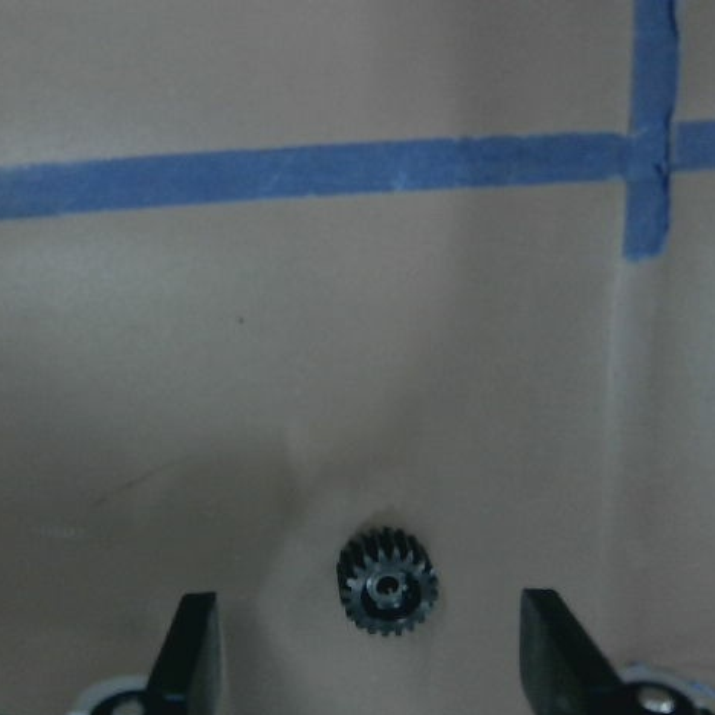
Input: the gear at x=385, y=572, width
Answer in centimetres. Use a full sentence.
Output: The gear at x=385, y=572 measures 2.2 cm across.
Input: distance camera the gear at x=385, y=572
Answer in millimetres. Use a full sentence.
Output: In camera coordinates, the gear at x=385, y=572 has a depth of 158 mm.
